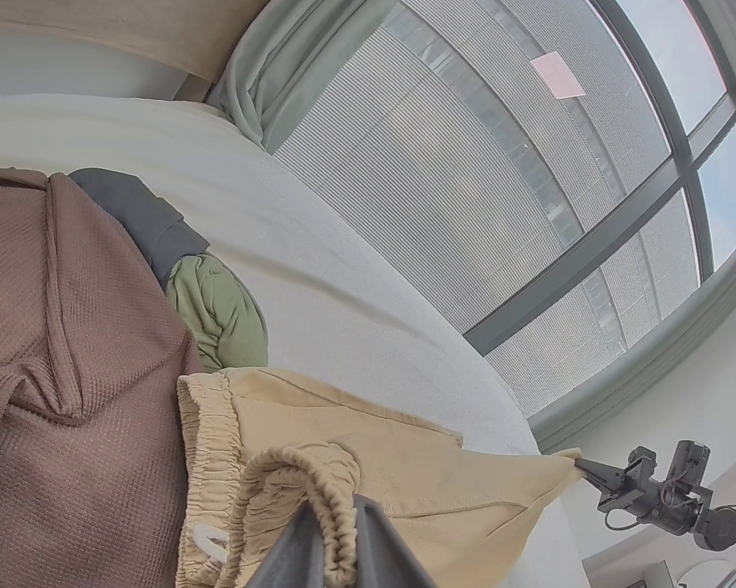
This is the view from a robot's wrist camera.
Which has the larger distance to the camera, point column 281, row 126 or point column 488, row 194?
Point column 488, row 194 is further away.

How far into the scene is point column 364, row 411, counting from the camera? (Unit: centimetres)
32.1cm, roughly.

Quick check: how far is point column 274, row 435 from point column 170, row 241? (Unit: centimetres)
Looks like 17.9cm.

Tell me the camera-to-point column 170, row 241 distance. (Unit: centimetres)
I'd estimate 21.3cm.

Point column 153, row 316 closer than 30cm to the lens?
Yep

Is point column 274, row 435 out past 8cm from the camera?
Yep

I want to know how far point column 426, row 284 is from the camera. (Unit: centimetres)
I'd estimate 140.7cm.

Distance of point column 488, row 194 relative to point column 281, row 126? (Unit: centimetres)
It's about 88.4cm.

